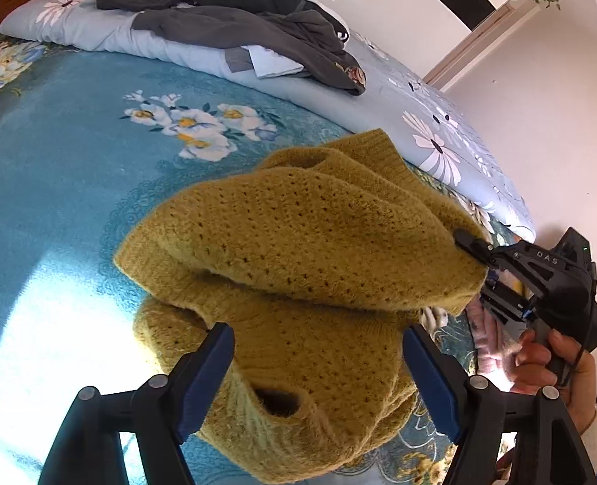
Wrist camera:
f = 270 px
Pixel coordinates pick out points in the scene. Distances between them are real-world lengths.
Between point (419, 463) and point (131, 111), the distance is 58.1 cm.
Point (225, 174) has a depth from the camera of 30.7 cm.
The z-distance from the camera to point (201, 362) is 8.3 cm.
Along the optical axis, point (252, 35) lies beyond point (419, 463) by 12.7 cm.
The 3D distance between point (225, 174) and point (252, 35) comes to 26.6 cm.
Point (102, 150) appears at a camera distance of 24.1 cm.
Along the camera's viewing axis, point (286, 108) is 43.8 cm out.
